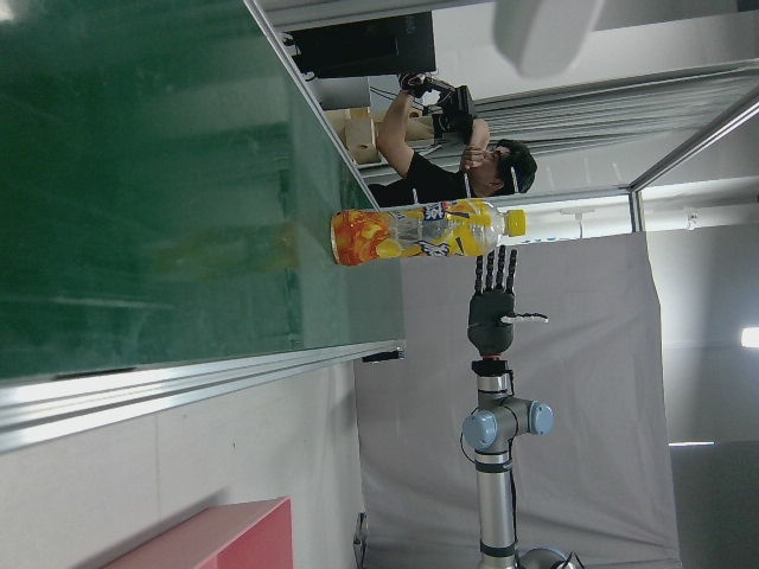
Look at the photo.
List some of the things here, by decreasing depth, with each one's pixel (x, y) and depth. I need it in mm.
pink box: [257, 535]; 692 mm
yellow plastic bottle: [473, 227]; 634 mm

